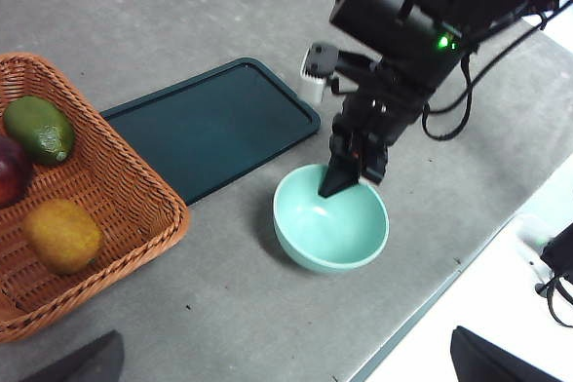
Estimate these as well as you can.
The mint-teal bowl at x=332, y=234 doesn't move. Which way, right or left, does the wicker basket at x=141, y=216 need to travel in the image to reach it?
Right.
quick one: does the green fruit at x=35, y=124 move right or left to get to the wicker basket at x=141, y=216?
Right.
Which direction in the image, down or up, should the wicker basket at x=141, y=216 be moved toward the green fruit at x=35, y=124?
Up.
